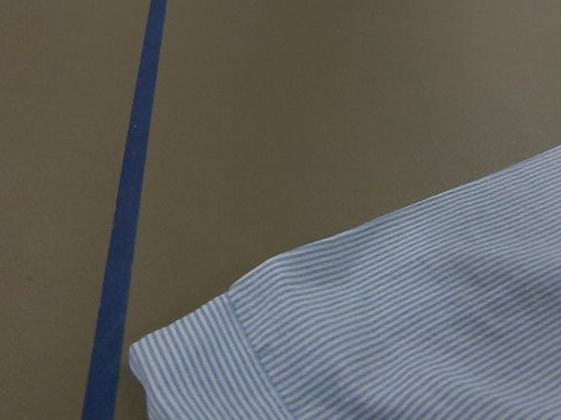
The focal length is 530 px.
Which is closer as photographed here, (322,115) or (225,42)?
(322,115)

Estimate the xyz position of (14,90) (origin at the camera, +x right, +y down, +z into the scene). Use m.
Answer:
(-0.134, -0.060, 0.272)

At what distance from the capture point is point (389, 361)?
0.618ft

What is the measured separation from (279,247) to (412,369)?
2.91 inches

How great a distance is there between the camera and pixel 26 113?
26.2 cm

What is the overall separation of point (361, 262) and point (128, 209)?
0.103 m

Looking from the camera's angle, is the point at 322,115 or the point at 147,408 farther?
the point at 322,115

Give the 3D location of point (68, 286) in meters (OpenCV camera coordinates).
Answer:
(-0.080, 0.029, 0.206)

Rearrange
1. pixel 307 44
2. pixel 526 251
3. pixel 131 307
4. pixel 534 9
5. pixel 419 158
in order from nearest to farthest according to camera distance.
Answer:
1. pixel 131 307
2. pixel 526 251
3. pixel 419 158
4. pixel 307 44
5. pixel 534 9

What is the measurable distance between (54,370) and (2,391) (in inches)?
0.64

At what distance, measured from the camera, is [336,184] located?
9.89 inches

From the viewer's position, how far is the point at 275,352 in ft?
0.605

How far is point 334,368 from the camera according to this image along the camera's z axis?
0.184m

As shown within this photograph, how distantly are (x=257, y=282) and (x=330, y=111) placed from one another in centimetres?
12.4

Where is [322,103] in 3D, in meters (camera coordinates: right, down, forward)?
(0.023, -0.059, 0.289)

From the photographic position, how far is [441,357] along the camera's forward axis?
0.193 metres

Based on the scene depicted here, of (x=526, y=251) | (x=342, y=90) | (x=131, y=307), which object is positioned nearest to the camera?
(x=131, y=307)

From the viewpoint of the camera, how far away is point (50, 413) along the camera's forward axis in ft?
0.578

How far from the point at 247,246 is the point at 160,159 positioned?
64 millimetres

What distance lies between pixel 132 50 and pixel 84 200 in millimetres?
112

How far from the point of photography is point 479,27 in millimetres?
357

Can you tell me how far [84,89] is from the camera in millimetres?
277

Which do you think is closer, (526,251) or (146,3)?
(526,251)
